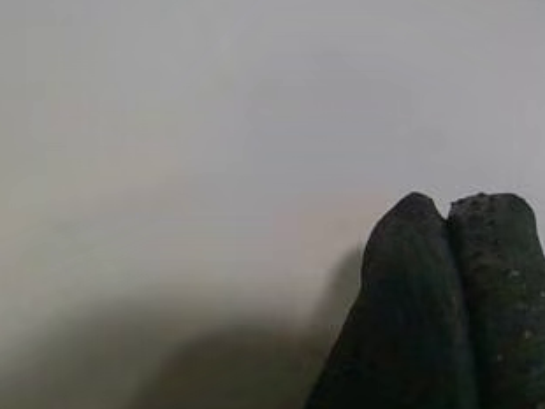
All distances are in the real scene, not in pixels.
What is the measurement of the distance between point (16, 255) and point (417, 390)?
0.09m

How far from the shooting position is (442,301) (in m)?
0.07

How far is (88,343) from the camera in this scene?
11.7 cm

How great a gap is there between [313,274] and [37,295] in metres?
0.04

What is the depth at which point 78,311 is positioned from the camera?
0.395 ft

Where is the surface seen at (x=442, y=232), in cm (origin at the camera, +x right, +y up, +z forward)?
(2.1, -0.3, 8.4)

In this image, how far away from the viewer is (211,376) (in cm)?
11.5

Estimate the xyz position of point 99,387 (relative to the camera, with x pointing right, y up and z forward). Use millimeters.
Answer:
(-25, -27, 112)

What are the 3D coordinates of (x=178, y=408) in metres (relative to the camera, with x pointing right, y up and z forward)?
(-0.014, -0.031, 0.111)

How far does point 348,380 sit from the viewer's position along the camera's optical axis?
63 millimetres

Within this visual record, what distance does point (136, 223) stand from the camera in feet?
0.44

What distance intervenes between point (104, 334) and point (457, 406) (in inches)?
2.90

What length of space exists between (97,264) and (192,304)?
18mm

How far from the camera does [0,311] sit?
4.70 inches

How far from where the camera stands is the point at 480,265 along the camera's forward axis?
0.07m

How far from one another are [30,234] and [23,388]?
29mm

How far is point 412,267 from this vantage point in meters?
0.07

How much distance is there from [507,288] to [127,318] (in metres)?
0.07
